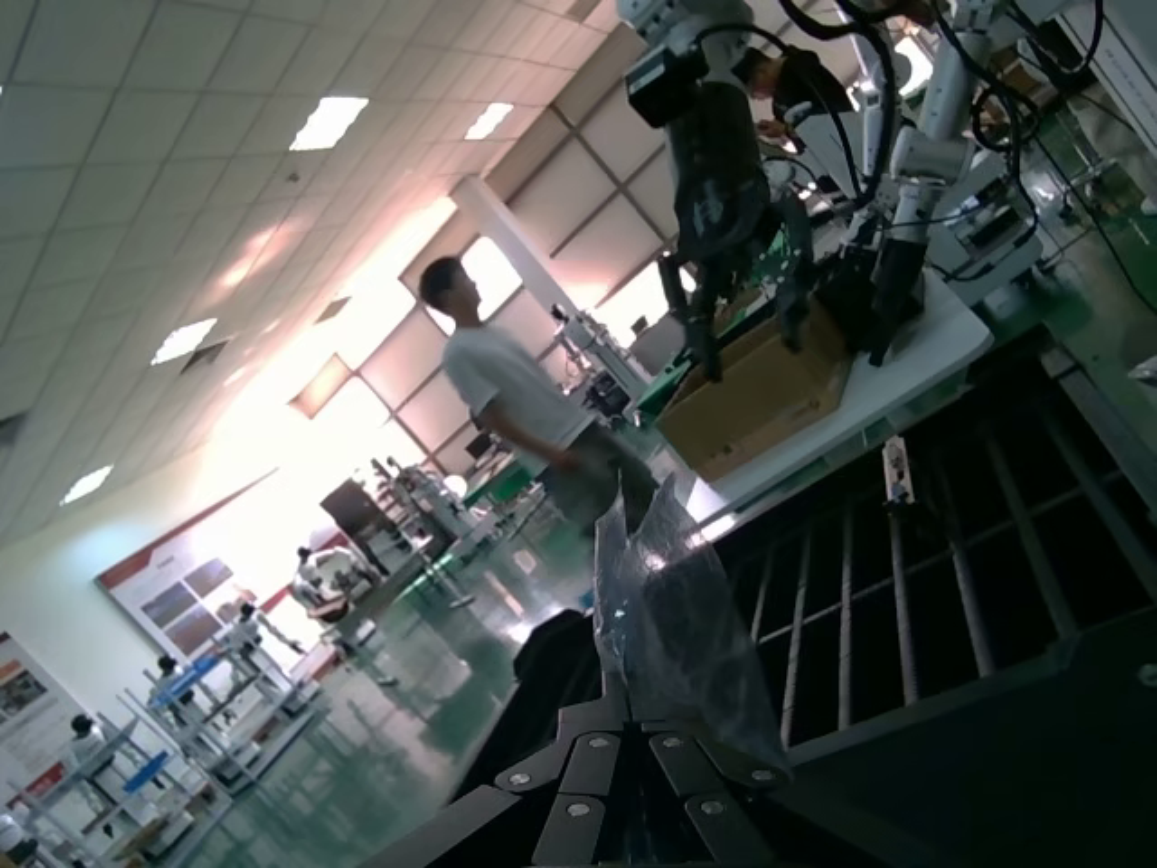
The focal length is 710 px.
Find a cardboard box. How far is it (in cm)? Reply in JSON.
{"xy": [778, 389], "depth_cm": 122.1}
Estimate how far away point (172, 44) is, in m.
3.671
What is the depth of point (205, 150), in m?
4.507
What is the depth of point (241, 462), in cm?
788.0
